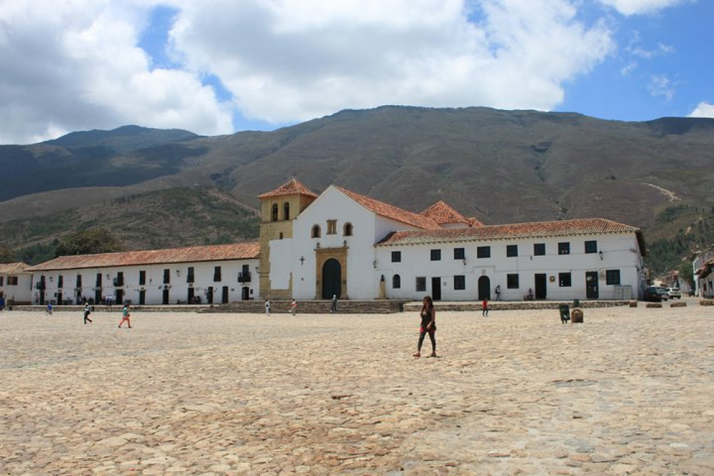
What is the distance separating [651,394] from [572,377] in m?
1.54

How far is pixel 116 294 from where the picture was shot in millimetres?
55188

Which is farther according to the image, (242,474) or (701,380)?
(701,380)

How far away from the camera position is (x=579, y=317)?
20.2 m

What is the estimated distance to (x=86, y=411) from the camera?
23.7 ft

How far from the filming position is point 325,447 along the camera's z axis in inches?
219

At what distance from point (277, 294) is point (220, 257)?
254 inches

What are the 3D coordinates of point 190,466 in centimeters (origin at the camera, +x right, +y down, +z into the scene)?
(-136, 186, 506)

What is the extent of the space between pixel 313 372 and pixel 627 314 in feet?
61.1

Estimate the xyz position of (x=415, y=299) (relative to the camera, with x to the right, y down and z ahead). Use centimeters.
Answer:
(389, 408, 4153)

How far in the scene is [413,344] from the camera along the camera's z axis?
47.8ft

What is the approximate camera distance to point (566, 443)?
210 inches

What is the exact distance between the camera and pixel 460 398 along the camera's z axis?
7.54m

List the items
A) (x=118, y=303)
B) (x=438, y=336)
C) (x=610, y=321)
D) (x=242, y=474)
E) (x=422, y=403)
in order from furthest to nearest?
(x=118, y=303), (x=610, y=321), (x=438, y=336), (x=422, y=403), (x=242, y=474)

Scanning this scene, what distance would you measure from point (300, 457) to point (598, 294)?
1358 inches

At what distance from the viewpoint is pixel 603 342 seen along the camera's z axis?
13383 millimetres

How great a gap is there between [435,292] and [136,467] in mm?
37301

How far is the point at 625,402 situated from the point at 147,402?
5.66 m

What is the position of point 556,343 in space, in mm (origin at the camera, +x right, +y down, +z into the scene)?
(4384, 2313, 13656)

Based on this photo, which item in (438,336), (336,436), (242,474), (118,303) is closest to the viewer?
(242,474)

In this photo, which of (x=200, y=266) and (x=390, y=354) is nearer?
(x=390, y=354)

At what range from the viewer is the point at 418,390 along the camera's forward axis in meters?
8.16

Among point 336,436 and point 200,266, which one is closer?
point 336,436
